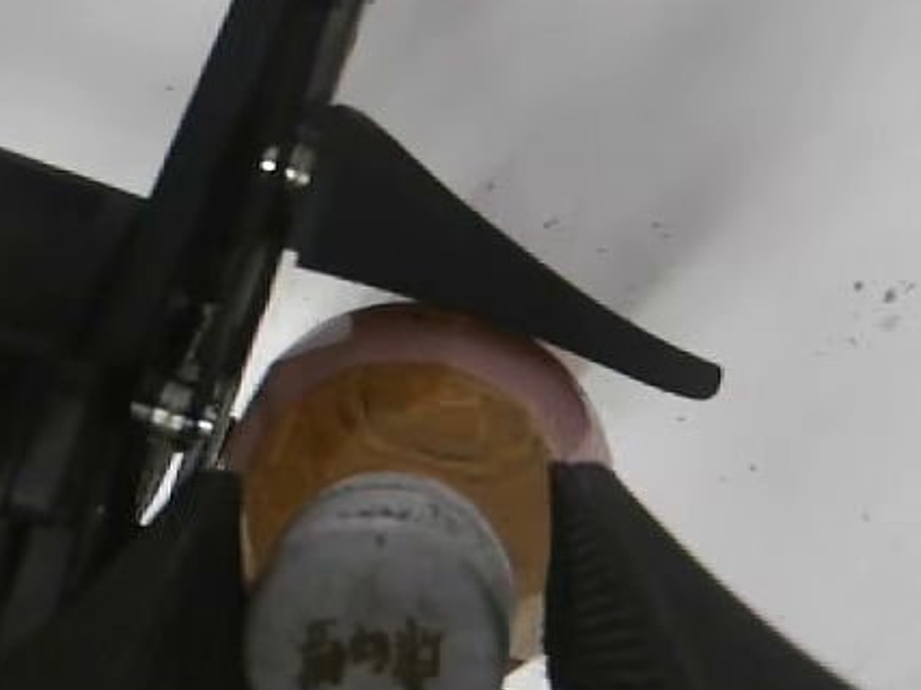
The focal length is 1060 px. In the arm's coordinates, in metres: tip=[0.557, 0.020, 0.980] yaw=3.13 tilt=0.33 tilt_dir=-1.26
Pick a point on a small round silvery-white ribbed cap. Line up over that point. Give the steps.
Small round silvery-white ribbed cap: pixel (385, 598)
Spot straight below the gripper: (400, 548)
Error right in the picture ≈ 0.000 m
Error up in the picture ≈ -0.001 m
Picture right, in the arm's axes = (cos(yaw), sin(yaw)) = (cos(3.13), sin(3.13)) = (-1.000, 0.012)
Picture up, in the arm's axes = (-sin(yaw), cos(yaw)) = (-0.012, -1.000)
Move = error right × picture right + error up × picture up = 0.000 × (-1.000, 0.012) + (-0.001) × (-0.012, -1.000) = (0.000, 0.001) m
Target = tip + move = (0.557, 0.020) + (0.000, 0.001) = (0.557, 0.021) m
Distance to move = √(0.000² + 0.001²) = 0.001 m
Lined up before moving (within 0.02 m)? 0.001 < 0.02, so yes
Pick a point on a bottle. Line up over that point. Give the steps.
Bottle: pixel (393, 447)
Spot straight below the gripper: (400, 548)
Error right in the picture ≈ -0.003 m
Error up in the picture ≈ 0.007 m
Picture right, in the arm's axes = (cos(yaw), sin(yaw)) = (cos(3.13), sin(3.13)) = (-1.000, 0.012)
Picture up, in the arm's axes = (-sin(yaw), cos(yaw)) = (-0.012, -1.000)
Move = error right × picture right + error up × picture up = -0.003 × (-1.000, 0.012) + 0.007 × (-0.012, -1.000) = (0.003, -0.007) m
Target = tip + move = (0.557, 0.020) + (0.003, -0.007) = (0.560, 0.013) m
Distance to move = √(0.003² + (-0.007)²) = 0.008 m
Lined up before moving (within 0.02 m)? 0.008 < 0.02, so yes
